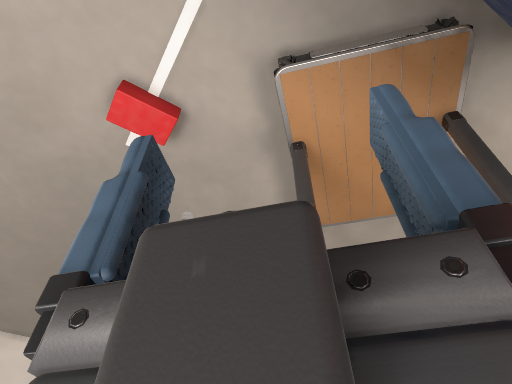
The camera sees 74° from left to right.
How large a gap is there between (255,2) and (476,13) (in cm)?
67.6

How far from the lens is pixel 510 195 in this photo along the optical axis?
0.837 metres

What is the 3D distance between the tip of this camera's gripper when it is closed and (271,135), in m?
1.213

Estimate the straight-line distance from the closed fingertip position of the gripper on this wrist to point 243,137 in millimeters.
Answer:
1218

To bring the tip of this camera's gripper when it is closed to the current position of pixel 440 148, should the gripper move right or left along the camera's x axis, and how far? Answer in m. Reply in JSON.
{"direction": "right", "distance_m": 0.053}

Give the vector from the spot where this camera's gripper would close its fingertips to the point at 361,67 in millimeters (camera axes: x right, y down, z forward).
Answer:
(311, -346, 863)

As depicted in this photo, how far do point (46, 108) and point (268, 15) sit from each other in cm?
87.8

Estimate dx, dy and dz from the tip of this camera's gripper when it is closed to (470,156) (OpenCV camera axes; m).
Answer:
(0.616, -0.078, 0.831)

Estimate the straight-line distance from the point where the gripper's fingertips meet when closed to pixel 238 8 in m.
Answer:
1.031

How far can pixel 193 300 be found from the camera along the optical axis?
0.047m

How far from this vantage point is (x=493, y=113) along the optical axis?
1.282m

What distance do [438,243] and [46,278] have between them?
7.954 ft

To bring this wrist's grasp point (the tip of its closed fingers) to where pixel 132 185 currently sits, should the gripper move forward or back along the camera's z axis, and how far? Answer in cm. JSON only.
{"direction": "back", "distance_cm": 2.9}

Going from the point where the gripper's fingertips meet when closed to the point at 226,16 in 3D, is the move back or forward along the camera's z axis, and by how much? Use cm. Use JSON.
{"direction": "forward", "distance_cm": 89.7}

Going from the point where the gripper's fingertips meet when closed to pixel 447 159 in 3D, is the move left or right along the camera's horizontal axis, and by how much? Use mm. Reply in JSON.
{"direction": "right", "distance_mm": 52}

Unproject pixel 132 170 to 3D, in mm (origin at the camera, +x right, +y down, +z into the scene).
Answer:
(-49, -8, 135)

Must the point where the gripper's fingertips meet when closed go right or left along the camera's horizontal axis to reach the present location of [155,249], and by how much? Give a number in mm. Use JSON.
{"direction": "left", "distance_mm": 19}

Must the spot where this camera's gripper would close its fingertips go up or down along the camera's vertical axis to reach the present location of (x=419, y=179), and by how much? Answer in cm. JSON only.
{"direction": "down", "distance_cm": 2.1}

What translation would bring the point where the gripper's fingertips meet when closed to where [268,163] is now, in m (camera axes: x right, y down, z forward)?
(0.050, -0.096, 1.291)

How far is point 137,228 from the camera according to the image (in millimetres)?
125
